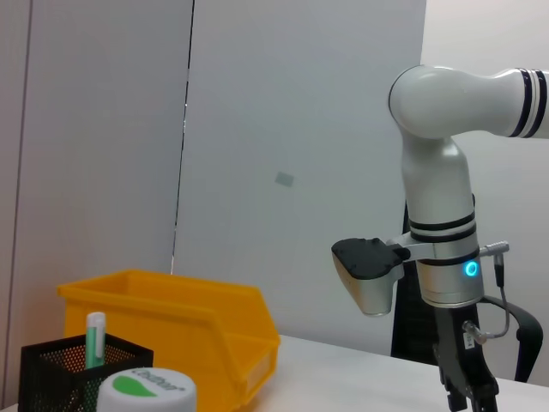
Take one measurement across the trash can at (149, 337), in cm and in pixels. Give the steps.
Actual span ≈ 23.9 cm
Edge pixels: (65, 326), (277, 356)
Apparent span = √((277 - 65)² + (356 - 326)²) = 214 px
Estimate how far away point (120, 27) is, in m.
0.730
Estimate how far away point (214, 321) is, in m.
0.506
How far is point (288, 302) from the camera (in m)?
0.898
